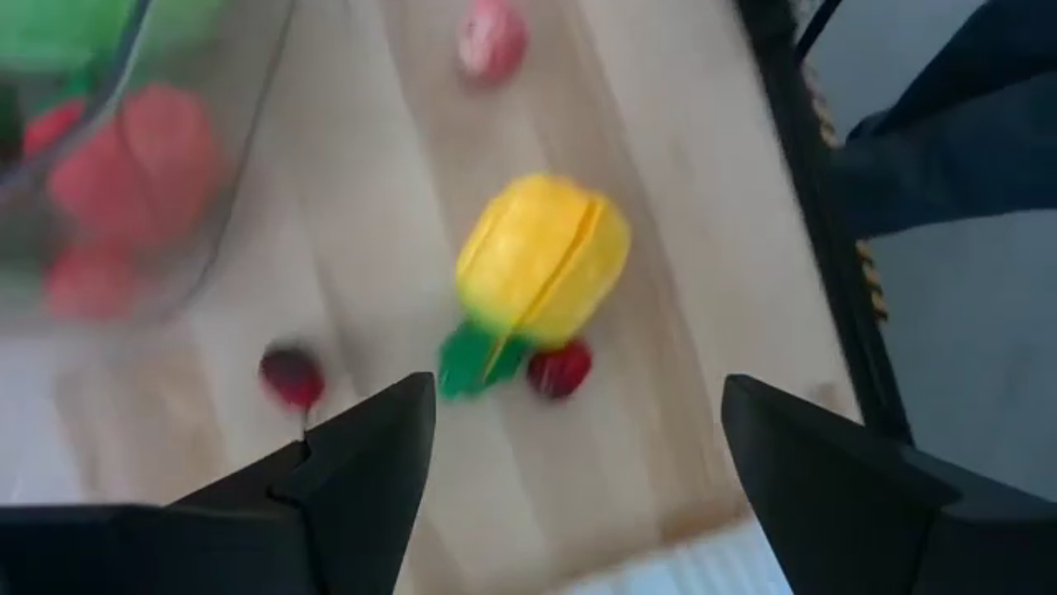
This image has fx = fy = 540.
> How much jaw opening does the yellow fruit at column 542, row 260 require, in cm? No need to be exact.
4 cm.
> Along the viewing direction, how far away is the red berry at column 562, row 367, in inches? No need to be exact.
7 in.
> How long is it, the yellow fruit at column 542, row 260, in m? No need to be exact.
0.07 m.
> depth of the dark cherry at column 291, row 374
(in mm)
166 mm.
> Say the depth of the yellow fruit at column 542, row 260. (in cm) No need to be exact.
16 cm.
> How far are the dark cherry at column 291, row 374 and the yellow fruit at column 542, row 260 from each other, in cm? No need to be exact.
9 cm.
